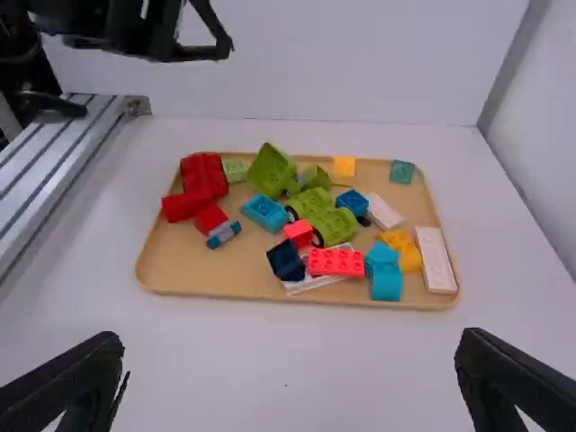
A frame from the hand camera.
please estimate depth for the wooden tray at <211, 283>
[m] 0.408 m
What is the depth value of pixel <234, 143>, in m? 0.618 m
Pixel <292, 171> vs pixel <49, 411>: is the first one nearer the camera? no
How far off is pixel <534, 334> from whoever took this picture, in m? 0.377 m
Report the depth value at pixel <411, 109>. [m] 0.656 m
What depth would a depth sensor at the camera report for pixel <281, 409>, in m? 0.320 m
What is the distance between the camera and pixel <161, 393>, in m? 0.327 m
